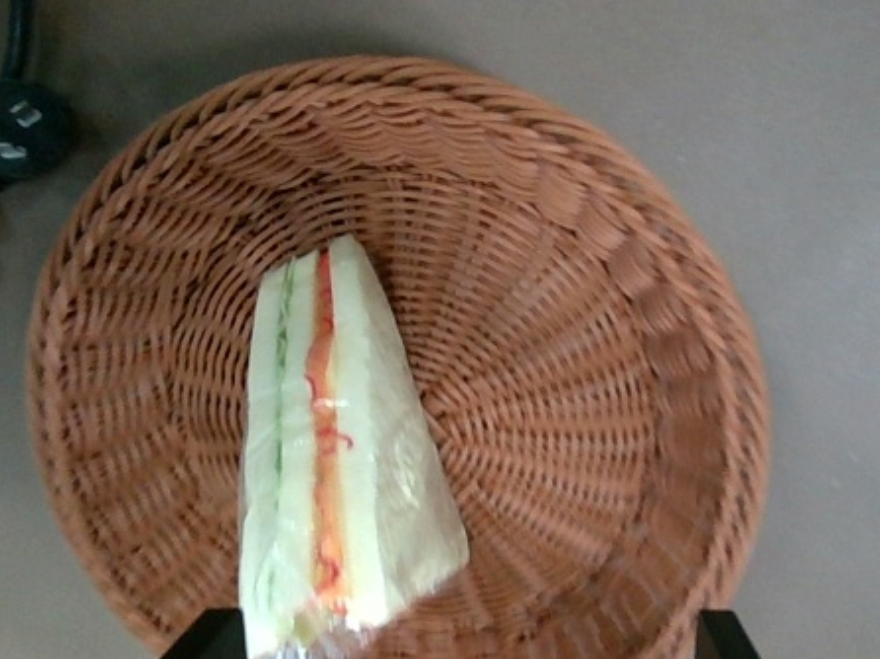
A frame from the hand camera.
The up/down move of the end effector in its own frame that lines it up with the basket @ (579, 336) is 0.04 m up.
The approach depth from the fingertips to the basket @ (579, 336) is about 0.17 m.
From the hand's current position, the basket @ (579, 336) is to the right.
